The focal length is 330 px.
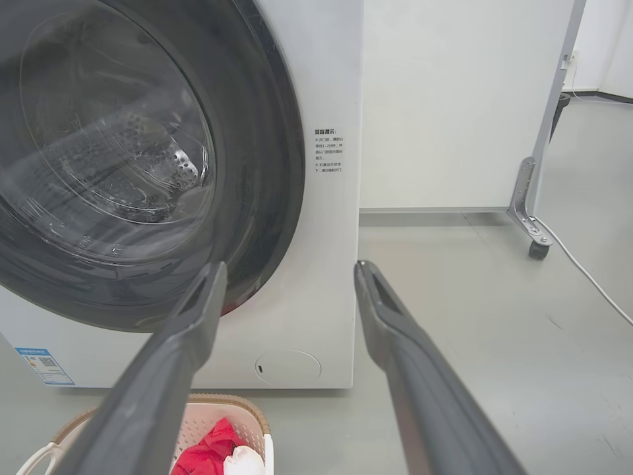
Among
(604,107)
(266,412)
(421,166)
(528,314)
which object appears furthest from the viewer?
(604,107)

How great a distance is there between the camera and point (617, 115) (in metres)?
2.402

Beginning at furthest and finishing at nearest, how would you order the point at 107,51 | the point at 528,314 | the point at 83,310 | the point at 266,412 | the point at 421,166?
the point at 421,166 → the point at 528,314 → the point at 266,412 → the point at 83,310 → the point at 107,51

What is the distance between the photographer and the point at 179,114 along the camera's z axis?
381mm

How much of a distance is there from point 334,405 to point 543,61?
98.6cm

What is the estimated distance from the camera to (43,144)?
406 mm

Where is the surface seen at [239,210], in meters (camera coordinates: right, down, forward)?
(-0.091, -0.032, 0.381)

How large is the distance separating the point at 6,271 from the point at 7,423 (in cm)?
40.3

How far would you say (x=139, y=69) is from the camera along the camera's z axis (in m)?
0.355

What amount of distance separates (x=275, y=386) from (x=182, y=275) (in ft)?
0.953

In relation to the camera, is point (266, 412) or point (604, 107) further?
point (604, 107)

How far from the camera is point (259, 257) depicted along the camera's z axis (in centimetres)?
39.7

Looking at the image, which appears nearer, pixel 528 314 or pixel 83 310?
pixel 83 310

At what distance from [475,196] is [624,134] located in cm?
167.4

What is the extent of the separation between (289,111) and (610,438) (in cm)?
70.8

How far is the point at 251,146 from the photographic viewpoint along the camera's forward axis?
346 millimetres

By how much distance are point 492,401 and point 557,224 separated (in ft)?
2.627

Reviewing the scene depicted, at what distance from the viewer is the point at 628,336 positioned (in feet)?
2.245

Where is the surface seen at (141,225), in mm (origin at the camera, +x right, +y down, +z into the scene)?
(-249, -18, 450)

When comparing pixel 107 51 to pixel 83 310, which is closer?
pixel 107 51

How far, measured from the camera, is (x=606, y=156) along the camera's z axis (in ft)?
5.471

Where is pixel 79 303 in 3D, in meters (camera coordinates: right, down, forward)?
(-0.345, 0.095, 0.444)

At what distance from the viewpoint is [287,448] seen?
1.717 ft
